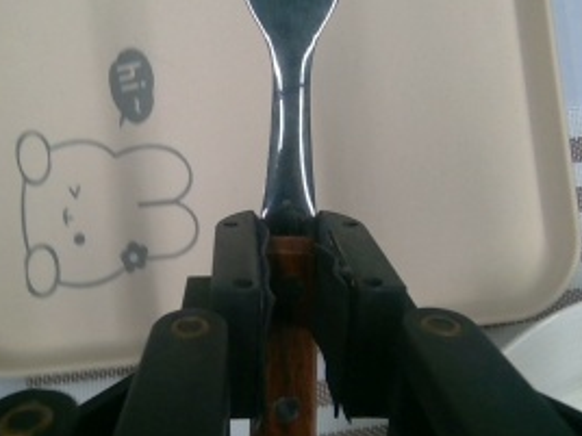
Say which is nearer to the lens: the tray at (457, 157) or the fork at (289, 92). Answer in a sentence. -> The fork is nearer.
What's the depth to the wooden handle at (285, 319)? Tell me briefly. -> Depth: 8.7 cm.
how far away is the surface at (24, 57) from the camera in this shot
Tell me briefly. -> Roughly 18.9 cm from the viewpoint.
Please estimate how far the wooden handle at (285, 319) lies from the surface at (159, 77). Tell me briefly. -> About 14.7 cm apart.
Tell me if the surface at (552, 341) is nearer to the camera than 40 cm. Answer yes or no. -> Yes.
